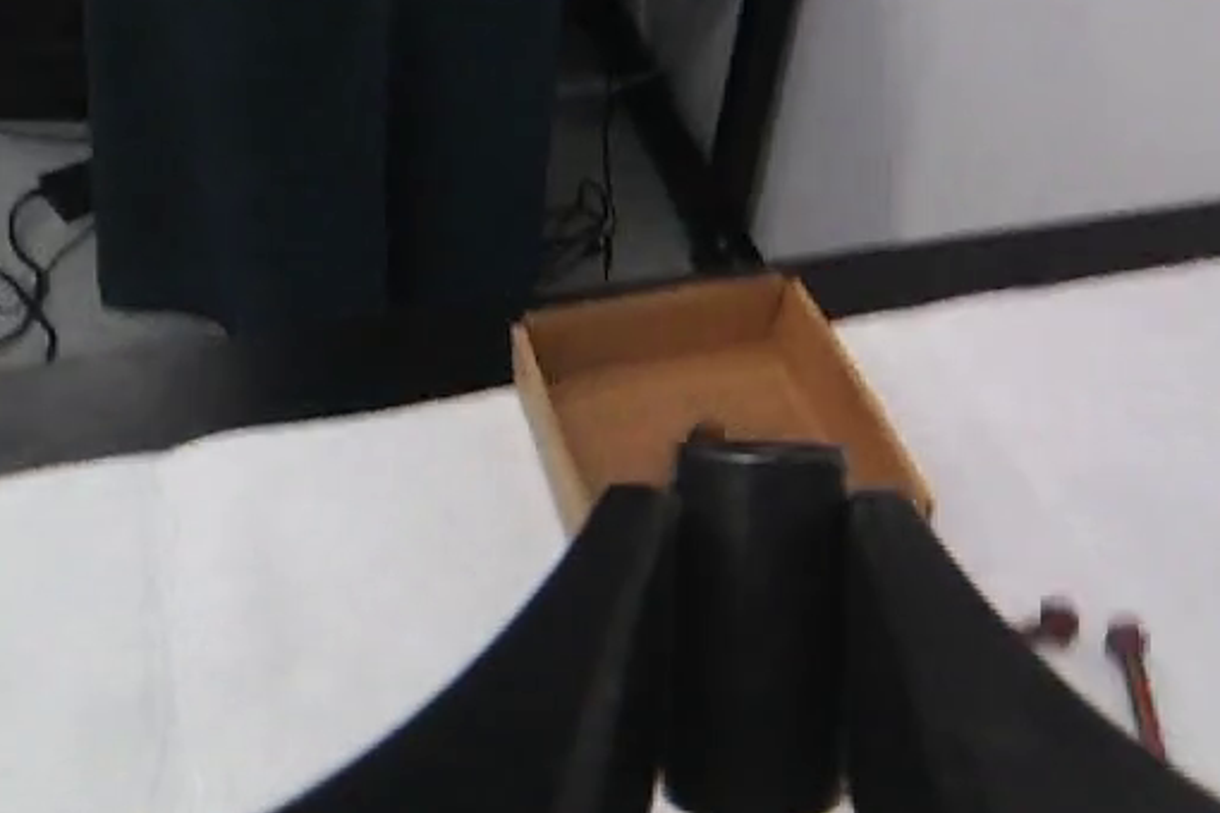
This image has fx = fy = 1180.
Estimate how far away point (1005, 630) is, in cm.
9.0
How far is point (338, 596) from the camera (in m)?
0.48
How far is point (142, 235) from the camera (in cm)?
126.4
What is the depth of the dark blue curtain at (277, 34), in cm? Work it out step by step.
Actual size ≈ 42.6 cm
Edge pixels: (87, 34), (558, 34)
Apparent size = 558 − 87 = 471 px
Depth = focal length × actual size / apparent size = 1180 × 42.6 / 471 = 106.7 cm
